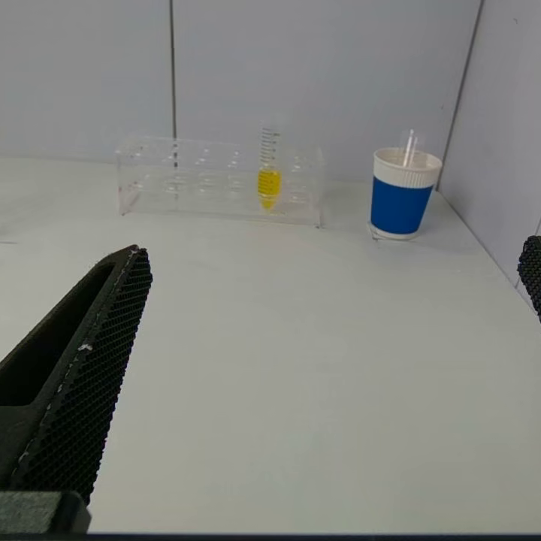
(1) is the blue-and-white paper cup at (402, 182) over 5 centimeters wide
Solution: yes
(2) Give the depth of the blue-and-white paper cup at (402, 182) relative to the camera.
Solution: about 20.8 inches
